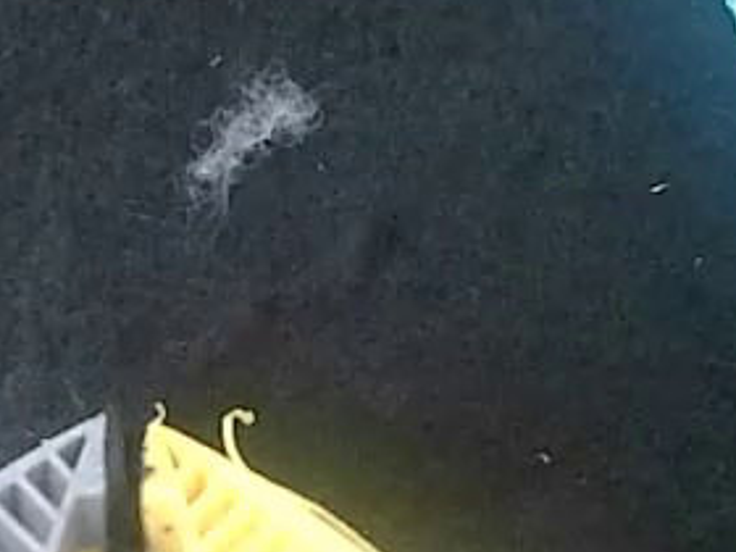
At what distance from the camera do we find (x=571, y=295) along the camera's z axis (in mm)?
149

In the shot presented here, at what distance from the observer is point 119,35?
14.9cm

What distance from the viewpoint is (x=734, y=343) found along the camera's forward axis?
0.151 meters

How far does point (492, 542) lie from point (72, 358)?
0.056 m

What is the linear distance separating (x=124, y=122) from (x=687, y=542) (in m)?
0.086

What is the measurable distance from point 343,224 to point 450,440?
0.097ft

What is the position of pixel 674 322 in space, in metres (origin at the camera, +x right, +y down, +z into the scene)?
(0.037, 0.006, 0.150)

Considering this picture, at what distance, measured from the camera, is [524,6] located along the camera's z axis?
15.3 centimetres

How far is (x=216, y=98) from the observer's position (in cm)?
14.9

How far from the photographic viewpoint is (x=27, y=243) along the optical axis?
0.145 meters

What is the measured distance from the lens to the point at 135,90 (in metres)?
0.148

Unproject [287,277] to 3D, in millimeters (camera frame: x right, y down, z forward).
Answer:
(-10, 0, 147)

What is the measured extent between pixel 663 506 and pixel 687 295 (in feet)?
0.084

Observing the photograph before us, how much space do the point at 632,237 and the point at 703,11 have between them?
3.0cm

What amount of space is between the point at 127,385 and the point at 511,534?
0.164 feet

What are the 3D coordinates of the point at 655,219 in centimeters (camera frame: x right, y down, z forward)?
(3.5, -0.7, 15.1)

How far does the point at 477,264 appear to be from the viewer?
5.89 inches

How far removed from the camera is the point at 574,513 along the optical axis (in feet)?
0.485
